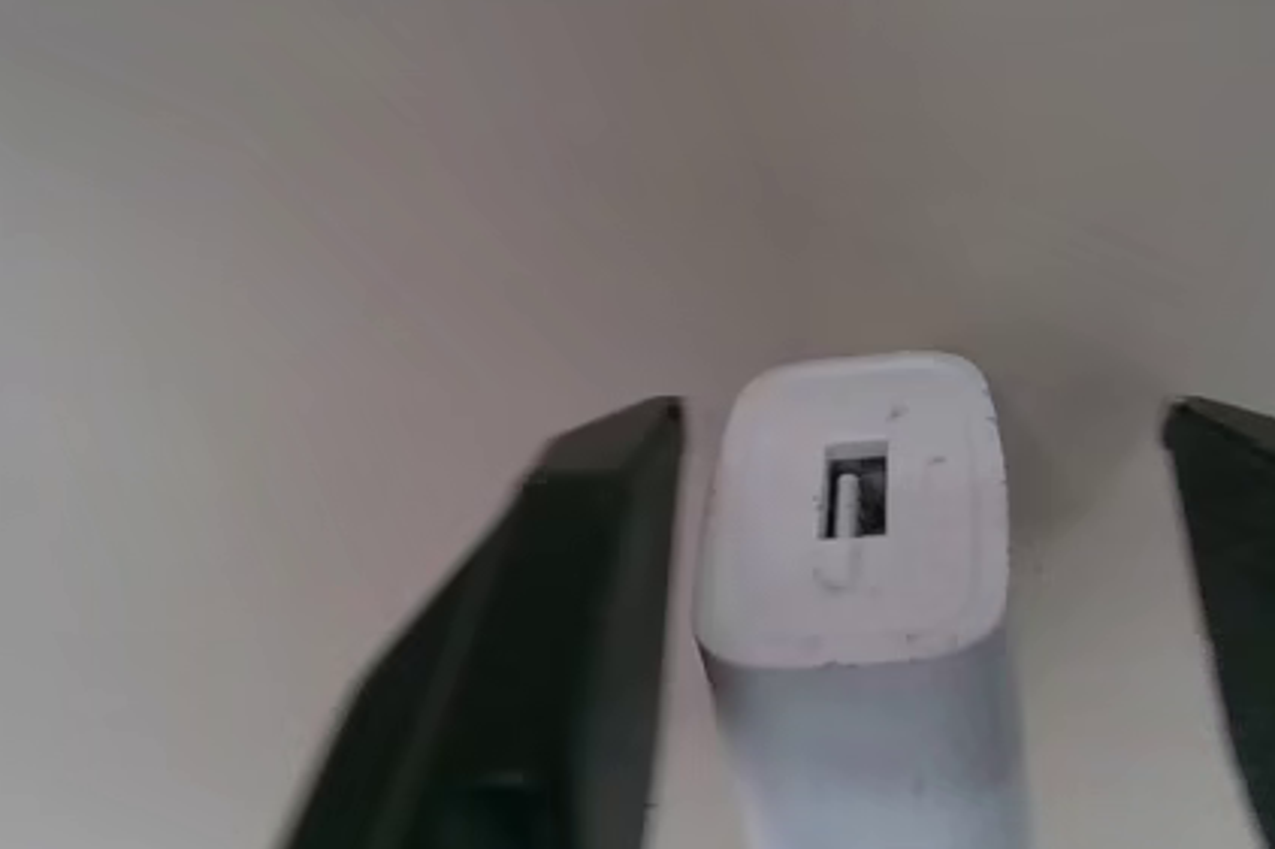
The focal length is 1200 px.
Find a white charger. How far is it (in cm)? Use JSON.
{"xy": [850, 608], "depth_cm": 8.5}
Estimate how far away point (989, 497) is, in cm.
9.4
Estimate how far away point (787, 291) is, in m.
0.11
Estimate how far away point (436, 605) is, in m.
0.08
